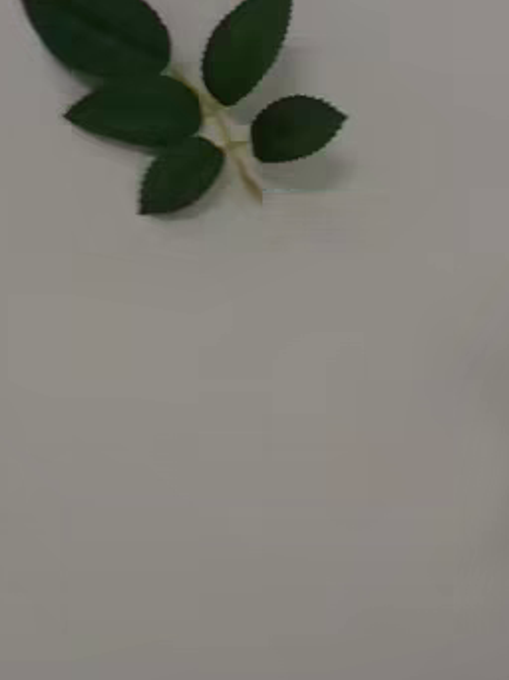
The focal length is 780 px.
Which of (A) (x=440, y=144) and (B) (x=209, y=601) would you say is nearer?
(B) (x=209, y=601)

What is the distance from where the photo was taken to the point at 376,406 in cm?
35.4

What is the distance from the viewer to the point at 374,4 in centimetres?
39.8

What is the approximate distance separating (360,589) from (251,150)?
0.206 m

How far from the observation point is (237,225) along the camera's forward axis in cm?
36.0

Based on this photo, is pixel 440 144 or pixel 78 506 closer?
pixel 78 506

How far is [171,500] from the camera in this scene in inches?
12.97

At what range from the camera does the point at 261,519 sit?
334 millimetres

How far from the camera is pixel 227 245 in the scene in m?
0.358

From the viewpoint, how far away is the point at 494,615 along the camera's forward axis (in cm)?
34.4

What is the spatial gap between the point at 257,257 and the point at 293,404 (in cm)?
6.9

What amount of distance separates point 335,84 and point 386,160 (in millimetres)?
45

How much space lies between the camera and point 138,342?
34.1 cm

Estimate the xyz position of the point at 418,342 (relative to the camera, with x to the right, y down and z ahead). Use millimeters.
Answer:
(77, 2, 364)

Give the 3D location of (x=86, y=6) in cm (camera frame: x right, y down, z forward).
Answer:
(-7.4, -14.8, 35.7)

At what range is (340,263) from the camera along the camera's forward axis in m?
0.366

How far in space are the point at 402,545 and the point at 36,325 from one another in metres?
0.186

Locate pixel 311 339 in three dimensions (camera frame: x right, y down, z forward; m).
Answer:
(0.026, 0.000, 0.355)

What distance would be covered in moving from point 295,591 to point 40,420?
13.0cm

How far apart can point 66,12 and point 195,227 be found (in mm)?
111
